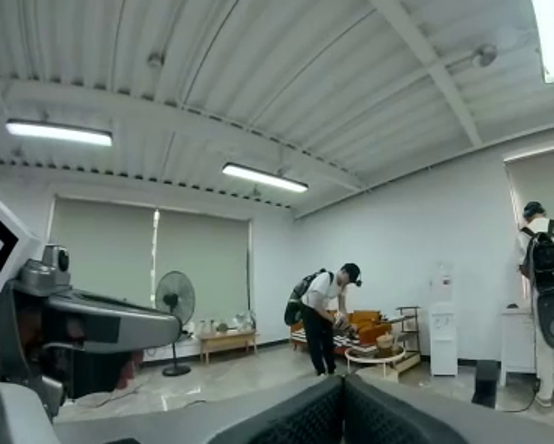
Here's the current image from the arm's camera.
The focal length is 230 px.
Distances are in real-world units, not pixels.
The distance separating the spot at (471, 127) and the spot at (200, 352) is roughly 5.1m.
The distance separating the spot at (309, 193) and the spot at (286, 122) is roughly 1.9m.
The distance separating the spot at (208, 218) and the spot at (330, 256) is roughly 2.4m.
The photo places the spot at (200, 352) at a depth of 3.6m.
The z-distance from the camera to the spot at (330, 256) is 4.0m.
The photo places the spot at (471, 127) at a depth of 1.9m.
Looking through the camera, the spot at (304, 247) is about 4.7m away.
